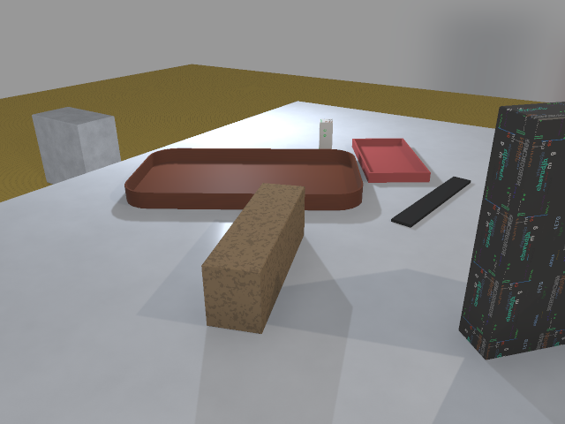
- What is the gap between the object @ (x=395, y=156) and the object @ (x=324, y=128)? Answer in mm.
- around 40mm
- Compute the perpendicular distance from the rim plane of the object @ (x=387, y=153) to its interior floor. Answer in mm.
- around 12mm
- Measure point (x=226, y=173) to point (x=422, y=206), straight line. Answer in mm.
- around 290mm
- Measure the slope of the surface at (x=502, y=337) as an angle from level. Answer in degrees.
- around 90 degrees
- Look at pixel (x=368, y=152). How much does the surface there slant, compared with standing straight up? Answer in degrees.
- around 89 degrees
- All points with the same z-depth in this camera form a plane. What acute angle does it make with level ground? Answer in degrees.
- around 65 degrees
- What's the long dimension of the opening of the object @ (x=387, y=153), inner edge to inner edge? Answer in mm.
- around 165mm
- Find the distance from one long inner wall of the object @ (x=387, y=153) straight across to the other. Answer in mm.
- around 82mm
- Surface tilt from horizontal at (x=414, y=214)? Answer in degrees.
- around 0 degrees
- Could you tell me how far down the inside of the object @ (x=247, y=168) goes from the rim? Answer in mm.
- around 20mm
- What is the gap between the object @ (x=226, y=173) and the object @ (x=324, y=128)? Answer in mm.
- around 19mm
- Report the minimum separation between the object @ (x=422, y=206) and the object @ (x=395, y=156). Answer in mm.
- around 21mm
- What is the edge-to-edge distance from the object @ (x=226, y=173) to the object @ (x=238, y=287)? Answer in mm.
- around 57mm
